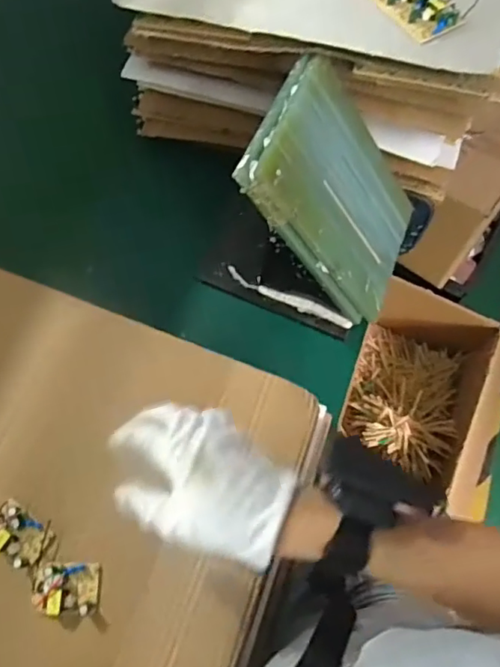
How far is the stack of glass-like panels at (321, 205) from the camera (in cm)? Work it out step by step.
Edge pixels: (306, 55), (370, 322)
Physical size ≈ 30.3 cm
Apparent size = √((370 − 306)² + (322 − 55)²) = 275 px
Focal length ≈ 530 px
Depth = focal length × physical size ÷ apparent size = 530 × 30.3 ÷ 275 = 58.4 cm
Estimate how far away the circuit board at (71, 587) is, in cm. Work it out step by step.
Edge pixels: (31, 590), (101, 590)
Physical size ≈ 5.4 cm
Apparent size = 101 − 31 = 70 px
Depth = focal length × physical size ÷ apparent size = 530 × 5.4 ÷ 70 = 40.9 cm
